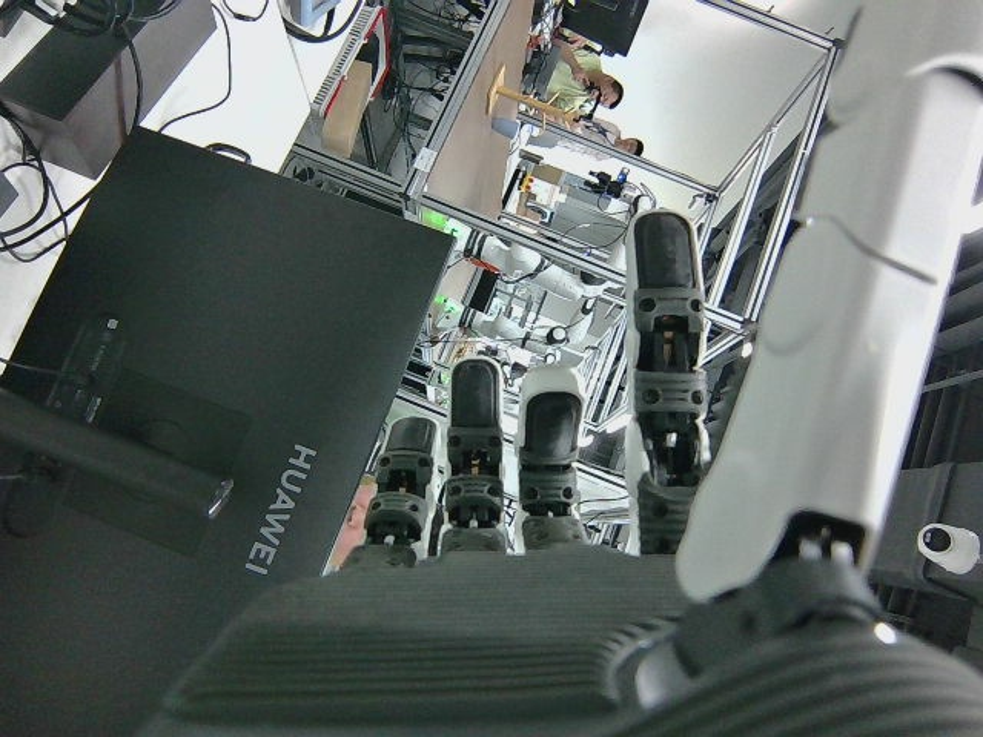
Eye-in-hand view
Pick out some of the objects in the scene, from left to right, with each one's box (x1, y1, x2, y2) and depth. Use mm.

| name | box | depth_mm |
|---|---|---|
| black computer monitor | [0, 131, 452, 734] | 600 |
| black rectangular box | [0, 0, 217, 178] | 609 |
| black cable | [0, 104, 92, 261] | 645 |

